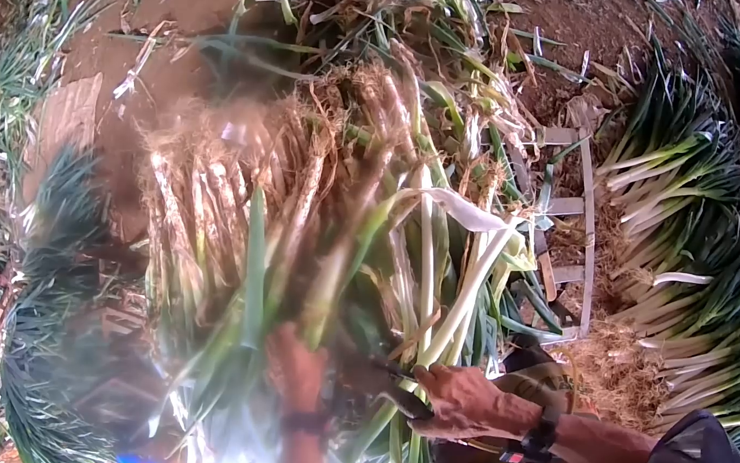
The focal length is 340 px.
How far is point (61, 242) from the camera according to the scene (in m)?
0.924

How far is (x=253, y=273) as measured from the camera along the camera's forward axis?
1.834 feet

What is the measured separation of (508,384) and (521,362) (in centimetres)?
15.4

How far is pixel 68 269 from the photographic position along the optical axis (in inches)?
35.59

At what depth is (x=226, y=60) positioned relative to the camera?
954 mm

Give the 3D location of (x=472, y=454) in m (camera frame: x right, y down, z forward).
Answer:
(0.188, 0.383, 0.468)

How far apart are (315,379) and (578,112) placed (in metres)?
1.083

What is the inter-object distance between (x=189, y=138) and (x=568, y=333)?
99.5 cm

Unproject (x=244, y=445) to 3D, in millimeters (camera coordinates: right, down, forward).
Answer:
(-253, 456, 567)

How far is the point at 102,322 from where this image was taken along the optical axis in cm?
95.1

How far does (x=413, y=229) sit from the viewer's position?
603 millimetres

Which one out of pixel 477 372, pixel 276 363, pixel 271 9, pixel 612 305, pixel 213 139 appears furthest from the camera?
pixel 271 9

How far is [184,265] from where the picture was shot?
1.836 feet

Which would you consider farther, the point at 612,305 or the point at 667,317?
the point at 612,305

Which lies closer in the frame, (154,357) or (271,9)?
(154,357)

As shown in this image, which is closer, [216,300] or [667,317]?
[216,300]

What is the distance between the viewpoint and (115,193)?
1.089 m

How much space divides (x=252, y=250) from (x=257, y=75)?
2.233 ft

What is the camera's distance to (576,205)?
0.720m

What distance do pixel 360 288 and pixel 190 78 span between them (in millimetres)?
1010

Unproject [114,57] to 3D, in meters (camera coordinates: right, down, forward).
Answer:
(-1.099, -0.774, 0.995)

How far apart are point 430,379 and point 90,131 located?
1577 mm

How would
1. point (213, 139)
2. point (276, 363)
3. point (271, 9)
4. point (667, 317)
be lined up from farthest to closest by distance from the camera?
point (271, 9)
point (667, 317)
point (213, 139)
point (276, 363)
